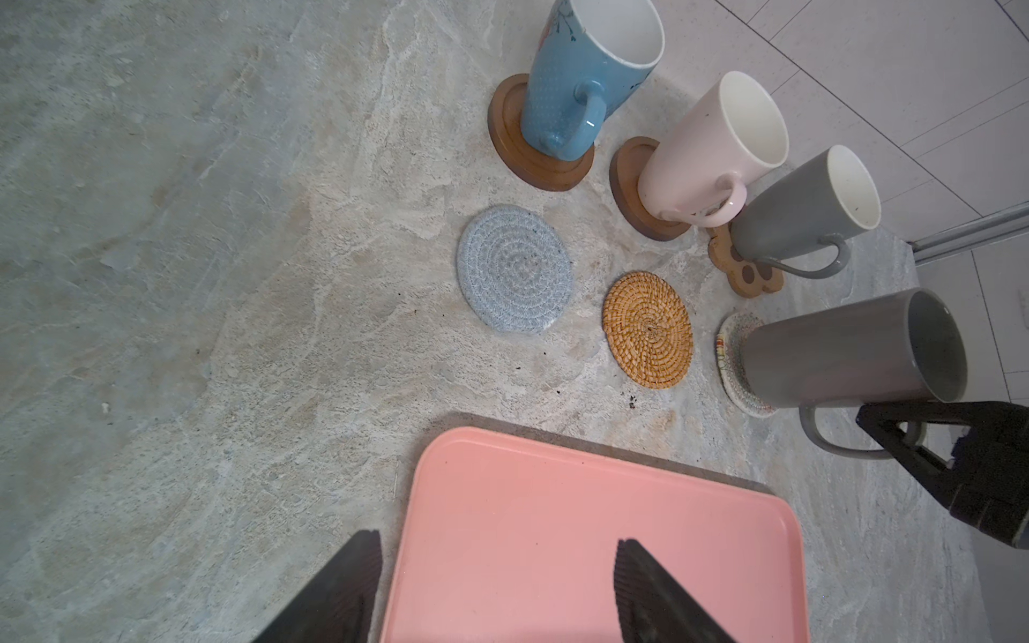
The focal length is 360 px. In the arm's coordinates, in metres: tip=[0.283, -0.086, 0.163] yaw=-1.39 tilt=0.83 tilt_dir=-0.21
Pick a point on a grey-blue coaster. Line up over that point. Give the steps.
Grey-blue coaster: at (512, 258)
Where the gripper would land: (398, 494)
Error right in the image ≈ 0.078 m
Error up in the image ≈ 0.170 m
Image right, in the arm's axes = (cos(yaw), sin(yaw)) = (cos(-1.39), sin(-1.39)) = (0.180, -0.984)
Image up, in the arm's axes = (-sin(yaw), cos(yaw)) = (0.984, 0.180)
Move = error right · image right + error up · image up = 0.078 · (0.180, -0.984) + 0.170 · (0.984, 0.180) = (0.181, -0.046) m
New position = tip + move = (0.283, -0.086) + (0.181, -0.046) = (0.464, -0.132) m
Distance to move = √(0.181² + (-0.046)²) = 0.187 m
Lined up already (within 0.02 m)? 0.187 ≥ 0.02, so no
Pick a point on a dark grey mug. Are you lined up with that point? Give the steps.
Dark grey mug: at (820, 206)
Where the gripper would land: (398, 494)
Error right in the image ≈ 0.347 m
Error up in the image ≈ 0.226 m
Image right, in the arm's axes = (cos(yaw), sin(yaw)) = (cos(-1.39), sin(-1.39)) = (0.180, -0.984)
Image up, in the arm's axes = (-sin(yaw), cos(yaw)) = (0.984, 0.180)
Move = error right · image right + error up · image up = 0.347 · (0.180, -0.984) + 0.226 · (0.984, 0.180) = (0.285, -0.301) m
New position = tip + move = (0.283, -0.086) + (0.285, -0.301) = (0.568, -0.387) m
Distance to move = √(0.285² + (-0.301)²) = 0.415 m
Lined up (within 0.02 m)? 0.415 ≥ 0.02, so no
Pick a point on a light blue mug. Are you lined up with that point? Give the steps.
Light blue mug: at (573, 79)
Where the gripper would land: (398, 494)
Error right in the image ≈ 0.087 m
Error up in the image ≈ 0.262 m
Image right, in the arm's axes = (cos(yaw), sin(yaw)) = (cos(-1.39), sin(-1.39)) = (0.180, -0.984)
Image up, in the arm's axes = (-sin(yaw), cos(yaw)) = (0.984, 0.180)
Move = error right · image right + error up · image up = 0.087 · (0.180, -0.984) + 0.262 · (0.984, 0.180) = (0.273, -0.038) m
New position = tip + move = (0.283, -0.086) + (0.273, -0.038) = (0.556, -0.124) m
Distance to move = √(0.273² + (-0.038)²) = 0.276 m
Lined up (within 0.02 m)? 0.276 ≥ 0.02, so no
